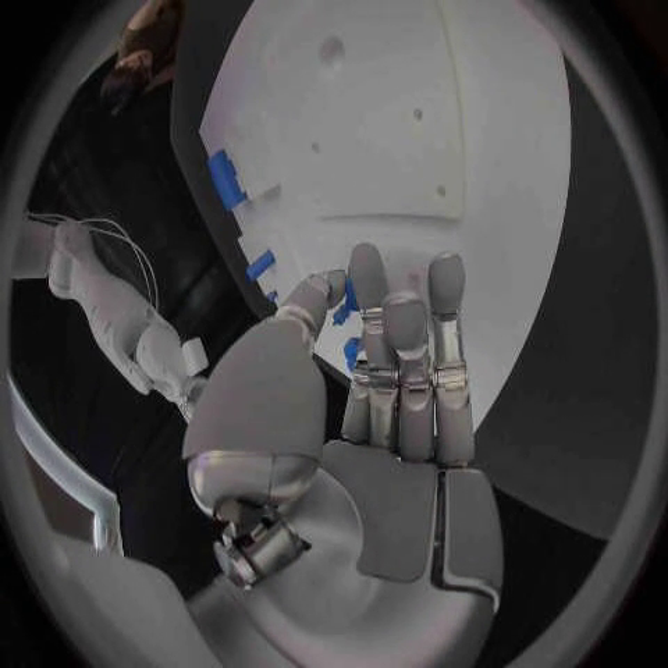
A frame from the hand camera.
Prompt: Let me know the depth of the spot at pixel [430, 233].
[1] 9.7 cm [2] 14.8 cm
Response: [1] 9.7 cm

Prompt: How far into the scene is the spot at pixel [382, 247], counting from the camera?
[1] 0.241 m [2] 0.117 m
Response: [2] 0.117 m

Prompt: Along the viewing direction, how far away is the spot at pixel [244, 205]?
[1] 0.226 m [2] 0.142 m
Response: [1] 0.226 m

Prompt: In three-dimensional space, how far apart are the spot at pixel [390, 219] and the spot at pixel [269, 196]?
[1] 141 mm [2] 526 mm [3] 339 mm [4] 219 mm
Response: [1] 141 mm

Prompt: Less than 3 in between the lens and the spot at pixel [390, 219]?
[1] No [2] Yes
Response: [1] No

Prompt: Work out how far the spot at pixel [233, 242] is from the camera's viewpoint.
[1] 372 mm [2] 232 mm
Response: [1] 372 mm

